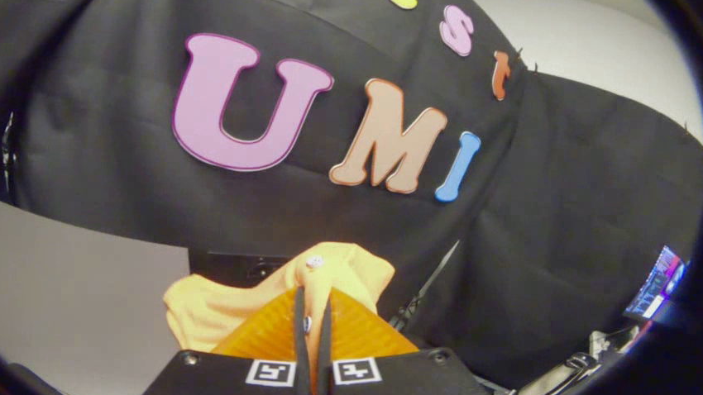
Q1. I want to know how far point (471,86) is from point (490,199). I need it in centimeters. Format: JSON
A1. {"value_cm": 60.0}

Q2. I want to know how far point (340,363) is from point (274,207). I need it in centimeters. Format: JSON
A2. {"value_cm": 55.6}

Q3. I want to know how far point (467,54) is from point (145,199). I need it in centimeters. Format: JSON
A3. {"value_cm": 104.8}

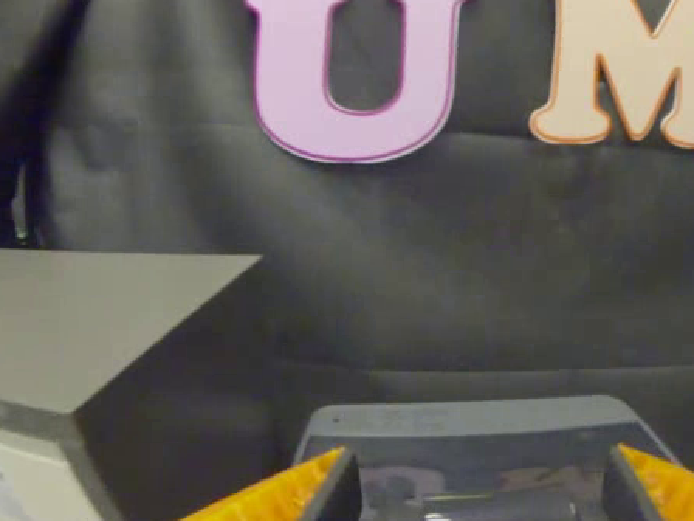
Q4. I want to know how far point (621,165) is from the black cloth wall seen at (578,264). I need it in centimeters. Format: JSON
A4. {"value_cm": 16.6}

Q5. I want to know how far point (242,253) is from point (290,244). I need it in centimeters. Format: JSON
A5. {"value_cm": 6.5}

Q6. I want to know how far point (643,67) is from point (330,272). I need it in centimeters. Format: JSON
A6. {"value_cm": 51.8}

